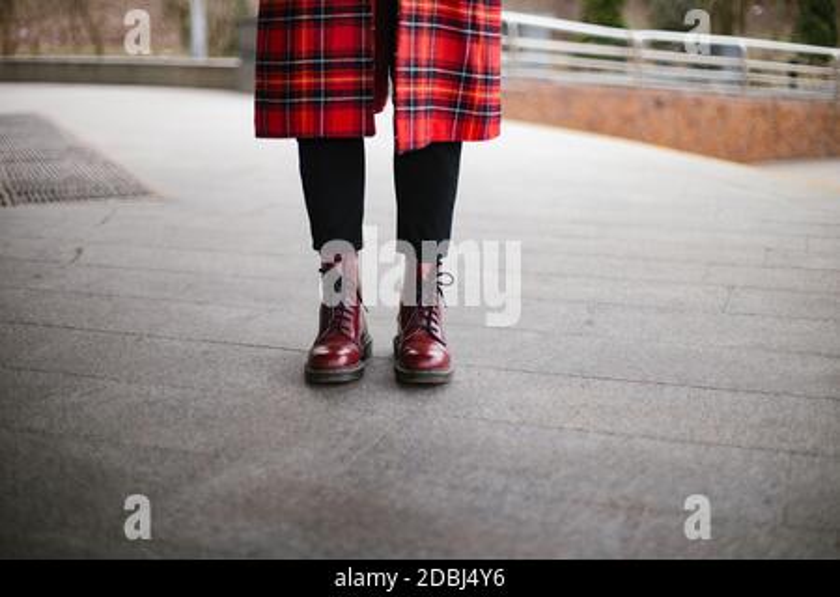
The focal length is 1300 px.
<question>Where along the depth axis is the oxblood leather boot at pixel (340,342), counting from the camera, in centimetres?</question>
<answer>254.9 cm</answer>
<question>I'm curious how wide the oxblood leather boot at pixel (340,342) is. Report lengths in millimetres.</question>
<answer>111 mm</answer>
